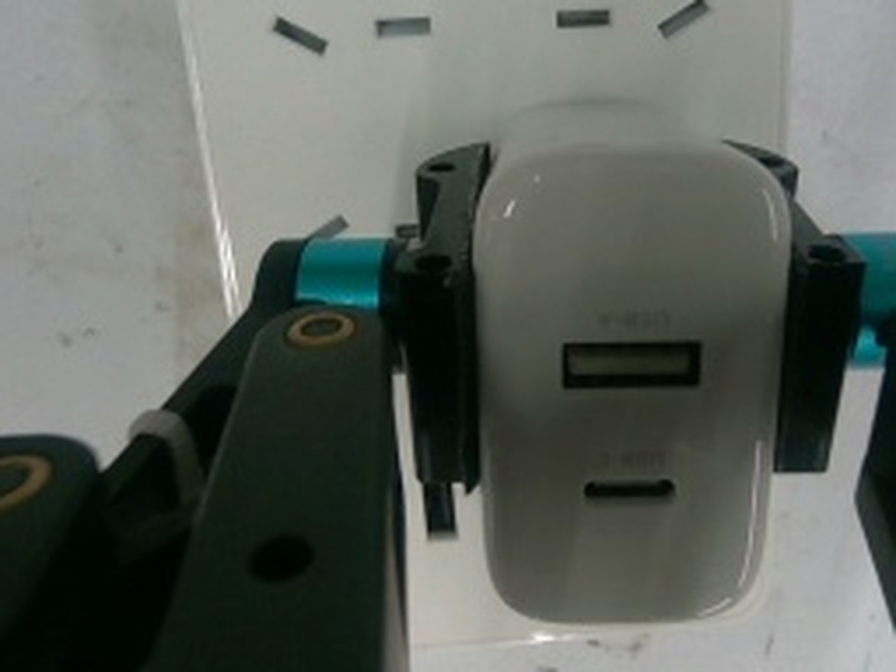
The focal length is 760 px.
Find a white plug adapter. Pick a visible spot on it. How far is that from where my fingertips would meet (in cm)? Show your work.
Where the fingertips would meet: at (598, 295), depth ~ 11.2 cm
White plug adapter: at (635, 218), depth ~ 7.0 cm
Ahead = object depth - fingertip depth = 7.0 - 11.2 = -4.2 cm
Right of the fingertips ~ 0.0 cm
Down from the fingertips ~ -0.9 cm
Total distance = sqrt(ahead**2 + right**2 + down**2) = sqrt((-4.2)**2 + 0.0**2 + (-0.9)**2) = 4.3 cm
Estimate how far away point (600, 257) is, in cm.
7.0
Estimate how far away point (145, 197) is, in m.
0.138
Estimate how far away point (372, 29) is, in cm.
10.6
